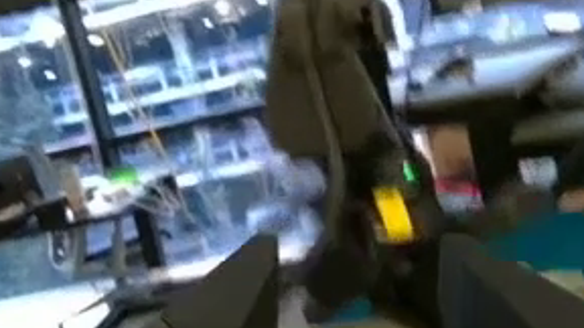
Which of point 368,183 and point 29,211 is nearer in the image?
point 368,183

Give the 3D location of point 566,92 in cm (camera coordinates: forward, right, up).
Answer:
(115.9, 48.9, 12.9)

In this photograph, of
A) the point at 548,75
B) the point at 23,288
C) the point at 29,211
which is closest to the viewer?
the point at 548,75

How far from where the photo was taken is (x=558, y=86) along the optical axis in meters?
1.19

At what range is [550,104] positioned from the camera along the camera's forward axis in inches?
45.99

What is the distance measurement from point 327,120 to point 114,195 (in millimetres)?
2033

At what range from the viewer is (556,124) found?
3.543 ft

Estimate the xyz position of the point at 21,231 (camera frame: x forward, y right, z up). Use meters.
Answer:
(2.091, -0.860, -0.215)

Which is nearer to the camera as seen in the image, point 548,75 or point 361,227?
point 361,227

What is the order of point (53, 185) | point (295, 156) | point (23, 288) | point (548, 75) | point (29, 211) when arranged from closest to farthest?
point (295, 156) → point (548, 75) → point (29, 211) → point (53, 185) → point (23, 288)

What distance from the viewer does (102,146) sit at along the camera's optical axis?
3.61 meters

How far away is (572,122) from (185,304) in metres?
1.10

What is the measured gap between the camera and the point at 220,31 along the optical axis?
3.48 m

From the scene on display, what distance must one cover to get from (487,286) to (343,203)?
263mm

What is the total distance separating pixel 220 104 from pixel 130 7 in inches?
27.51

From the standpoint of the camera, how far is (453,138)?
1184 millimetres

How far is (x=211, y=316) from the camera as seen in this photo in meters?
0.07

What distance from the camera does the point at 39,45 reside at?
3509mm

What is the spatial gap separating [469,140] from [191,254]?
2577 mm

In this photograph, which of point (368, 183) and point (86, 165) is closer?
point (368, 183)

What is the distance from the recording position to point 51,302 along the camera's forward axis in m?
3.52

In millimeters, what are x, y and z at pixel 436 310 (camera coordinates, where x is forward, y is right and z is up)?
(416, 91, -92)

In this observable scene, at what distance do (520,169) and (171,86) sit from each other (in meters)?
2.69
